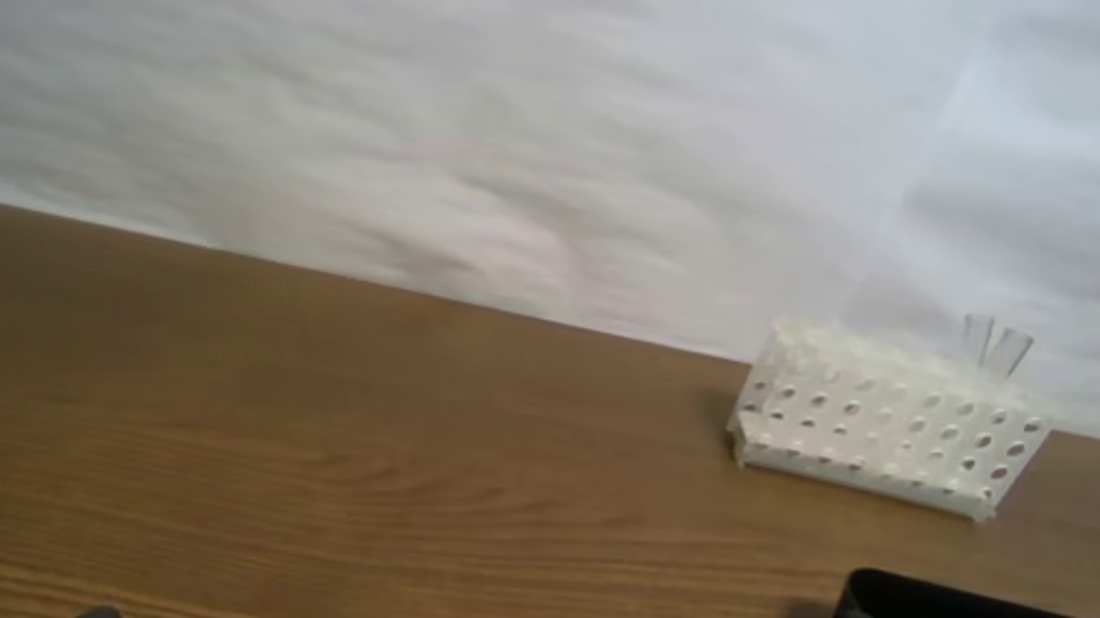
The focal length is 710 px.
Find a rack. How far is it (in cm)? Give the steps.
Position in the image: (890, 414)
Edge pixels: (744, 386), (1034, 455)
Apparent size = √((1034 − 744)² + (455 − 386)²) = 298 px
Physical size ≈ 19.2 cm
Depth = focal length × physical size / apparent size = 710 × 19.2 / 298 = 45.7 cm
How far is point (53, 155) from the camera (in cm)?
61.0
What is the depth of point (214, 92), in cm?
57.0
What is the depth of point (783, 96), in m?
0.539
